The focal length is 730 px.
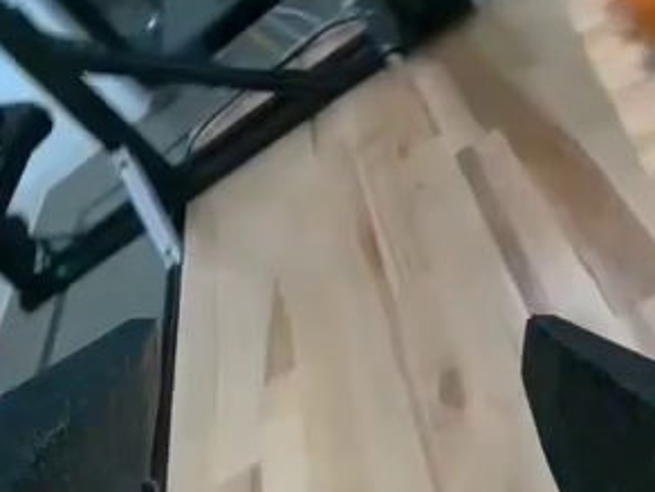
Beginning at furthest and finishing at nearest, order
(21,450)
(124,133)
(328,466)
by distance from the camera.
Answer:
(124,133) → (328,466) → (21,450)

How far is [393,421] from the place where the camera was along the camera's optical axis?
49.1cm

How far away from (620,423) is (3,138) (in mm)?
1064

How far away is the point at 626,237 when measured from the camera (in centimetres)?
47.6

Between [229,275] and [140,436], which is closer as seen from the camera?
[140,436]

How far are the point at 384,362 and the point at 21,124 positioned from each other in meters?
0.750

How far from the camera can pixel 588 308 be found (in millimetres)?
459

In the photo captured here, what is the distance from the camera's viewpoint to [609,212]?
0.498 meters

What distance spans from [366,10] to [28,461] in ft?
2.735

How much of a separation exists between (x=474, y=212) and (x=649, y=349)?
190mm

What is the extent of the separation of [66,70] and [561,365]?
0.771m

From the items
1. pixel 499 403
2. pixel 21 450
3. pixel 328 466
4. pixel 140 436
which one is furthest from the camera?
pixel 328 466

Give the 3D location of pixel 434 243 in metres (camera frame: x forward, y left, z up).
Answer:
(0.582, -0.083, 0.002)

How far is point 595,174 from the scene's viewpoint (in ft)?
1.723

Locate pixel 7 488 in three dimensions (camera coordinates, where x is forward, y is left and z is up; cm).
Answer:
(5.9, 2.6, -2.0)

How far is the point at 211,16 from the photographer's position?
1.121m

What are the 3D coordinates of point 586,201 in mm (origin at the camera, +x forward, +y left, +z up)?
(516, -178, 32)

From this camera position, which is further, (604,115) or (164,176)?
(164,176)

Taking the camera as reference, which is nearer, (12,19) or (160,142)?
(12,19)

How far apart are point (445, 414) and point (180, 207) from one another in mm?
517

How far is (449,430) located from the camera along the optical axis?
46.3cm

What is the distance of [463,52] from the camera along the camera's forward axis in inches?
28.99

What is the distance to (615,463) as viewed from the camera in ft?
0.278
